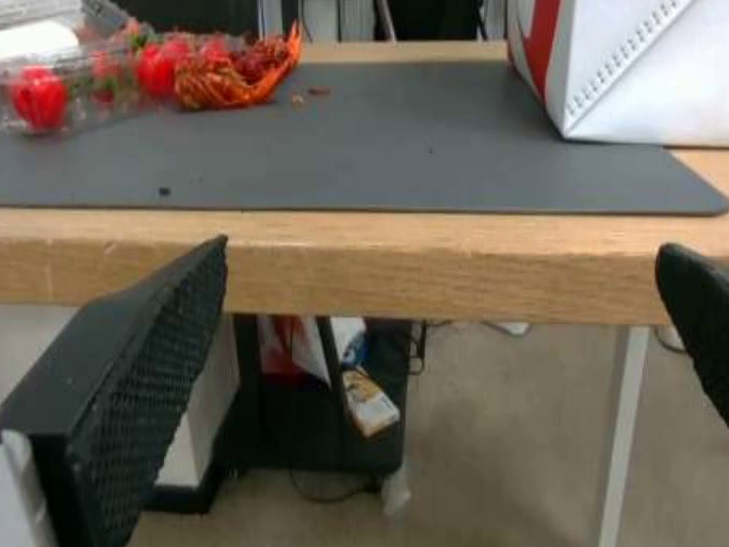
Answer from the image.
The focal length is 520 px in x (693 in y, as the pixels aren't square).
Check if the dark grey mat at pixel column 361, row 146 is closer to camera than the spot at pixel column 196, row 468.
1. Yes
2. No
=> 1
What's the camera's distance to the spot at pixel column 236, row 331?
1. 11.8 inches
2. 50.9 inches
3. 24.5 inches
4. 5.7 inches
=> 2
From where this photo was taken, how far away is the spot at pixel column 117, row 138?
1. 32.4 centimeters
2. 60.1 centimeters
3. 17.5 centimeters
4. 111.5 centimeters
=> 1
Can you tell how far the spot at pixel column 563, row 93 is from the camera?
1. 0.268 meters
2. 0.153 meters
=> 1
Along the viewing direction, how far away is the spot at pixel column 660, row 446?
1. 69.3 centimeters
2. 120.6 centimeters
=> 2
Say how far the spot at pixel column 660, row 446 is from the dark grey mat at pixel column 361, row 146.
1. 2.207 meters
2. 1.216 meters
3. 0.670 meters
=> 2
